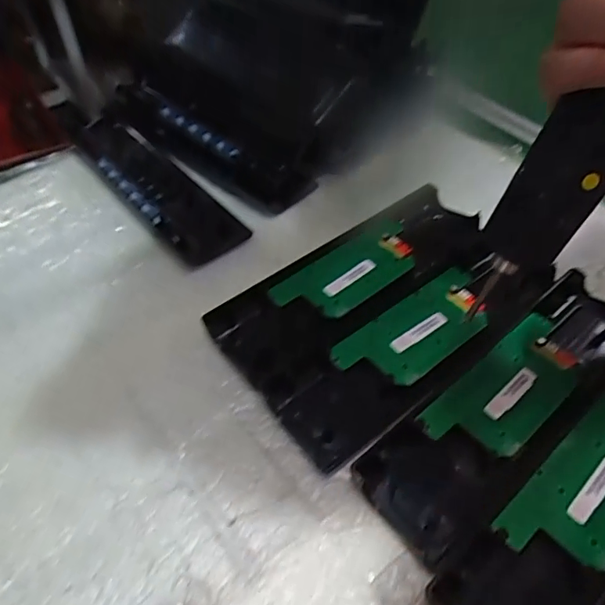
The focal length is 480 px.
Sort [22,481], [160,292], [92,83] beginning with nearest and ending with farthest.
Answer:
[22,481]
[160,292]
[92,83]

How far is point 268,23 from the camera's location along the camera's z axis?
0.452m

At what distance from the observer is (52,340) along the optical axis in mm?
346

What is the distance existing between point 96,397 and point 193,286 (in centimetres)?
11.1

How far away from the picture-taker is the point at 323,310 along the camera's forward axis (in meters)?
0.358

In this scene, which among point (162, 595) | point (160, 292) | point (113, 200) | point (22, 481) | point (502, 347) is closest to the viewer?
point (162, 595)

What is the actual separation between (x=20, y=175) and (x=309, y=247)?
29.5 cm

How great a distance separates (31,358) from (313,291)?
0.675 ft

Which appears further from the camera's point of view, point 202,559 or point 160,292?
point 160,292

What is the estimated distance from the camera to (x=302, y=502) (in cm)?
28.0

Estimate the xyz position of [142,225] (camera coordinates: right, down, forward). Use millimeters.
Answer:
(-138, -66, 414)

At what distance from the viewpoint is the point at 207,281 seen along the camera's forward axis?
384 millimetres

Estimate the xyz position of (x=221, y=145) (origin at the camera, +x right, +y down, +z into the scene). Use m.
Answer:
(-0.079, -0.155, 0.473)

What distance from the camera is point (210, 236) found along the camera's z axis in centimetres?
41.3

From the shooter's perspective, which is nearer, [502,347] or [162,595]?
[162,595]

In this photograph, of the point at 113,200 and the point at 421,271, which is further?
the point at 113,200

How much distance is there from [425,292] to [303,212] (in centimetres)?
14.1

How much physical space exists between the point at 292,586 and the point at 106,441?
0.460ft

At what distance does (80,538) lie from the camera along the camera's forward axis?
10.37 inches

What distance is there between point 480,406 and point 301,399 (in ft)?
0.378

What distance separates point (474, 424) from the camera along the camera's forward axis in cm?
29.9

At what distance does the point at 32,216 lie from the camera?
16.66 inches

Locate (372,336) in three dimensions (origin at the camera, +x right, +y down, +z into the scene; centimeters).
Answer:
(5.0, 2.5, 34.0)
